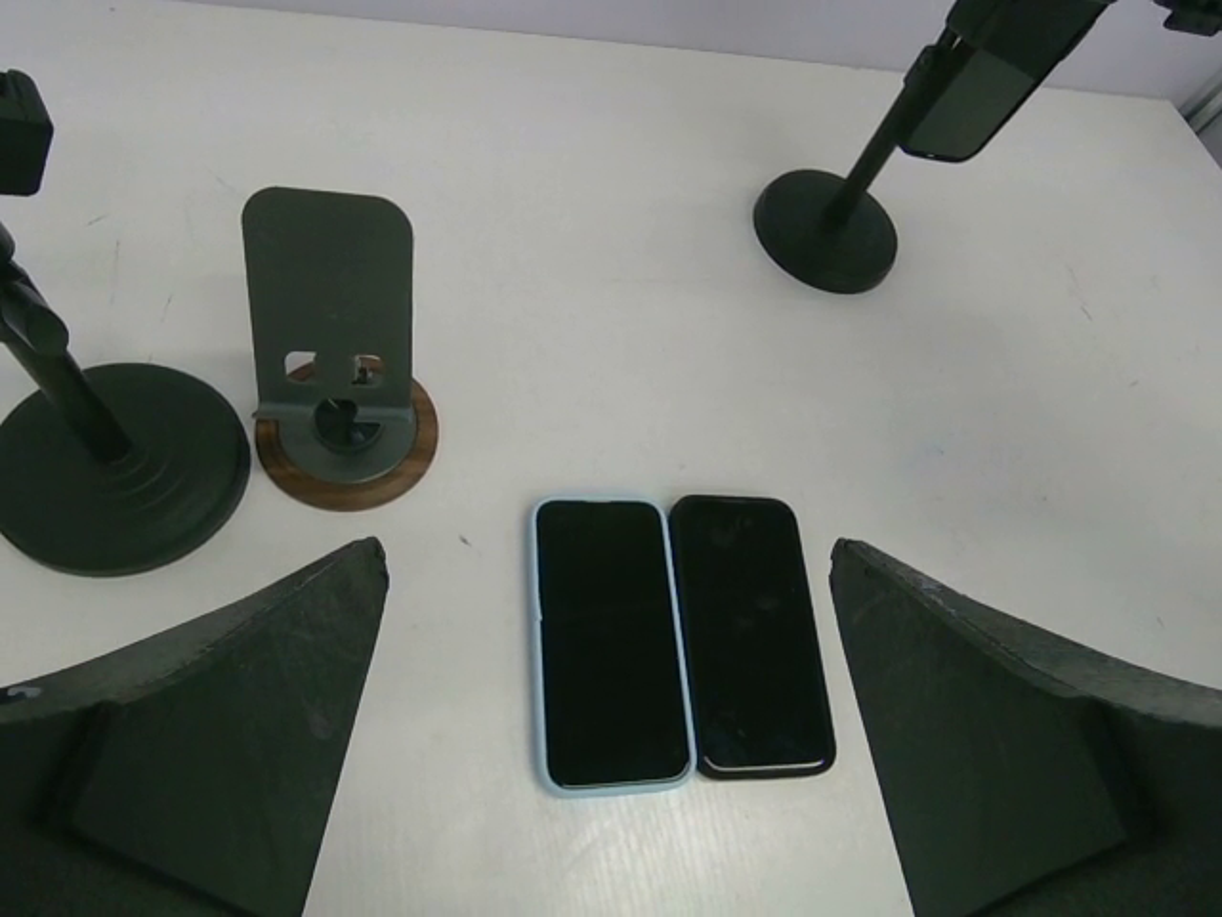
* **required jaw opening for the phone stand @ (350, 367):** 2.6 inches
